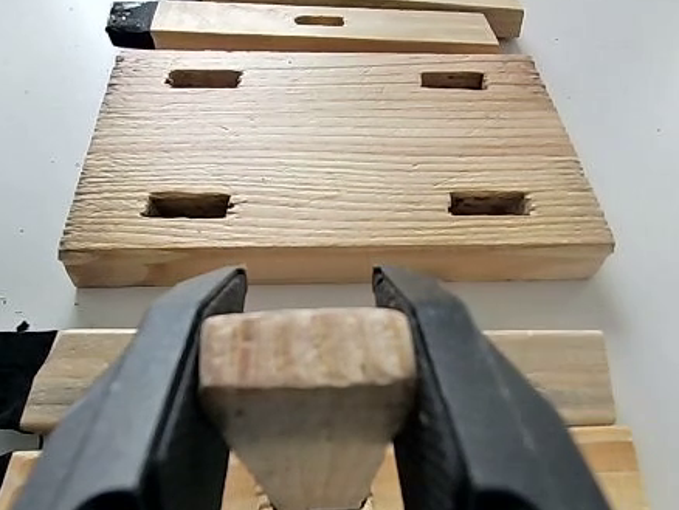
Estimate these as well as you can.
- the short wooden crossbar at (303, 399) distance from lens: 65 mm
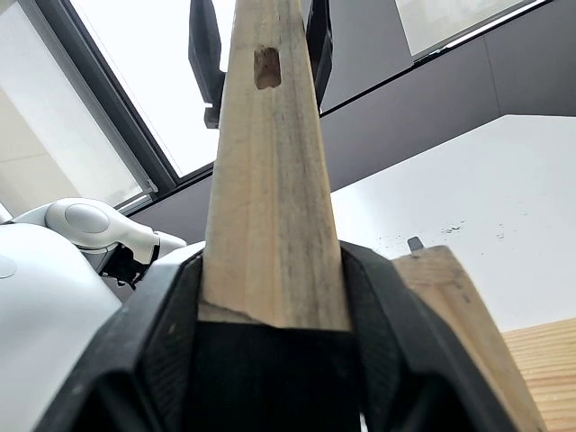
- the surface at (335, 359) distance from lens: 76 mm
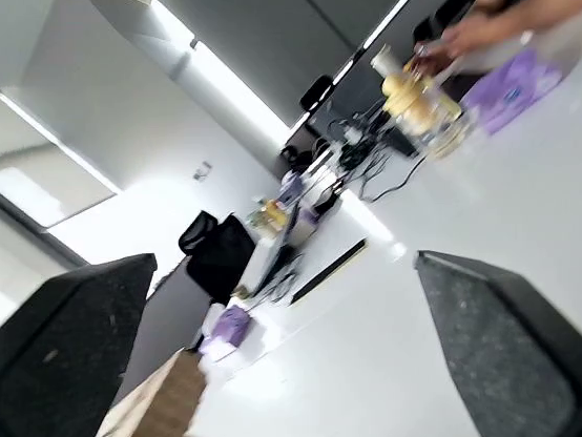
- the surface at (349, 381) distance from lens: 382 mm
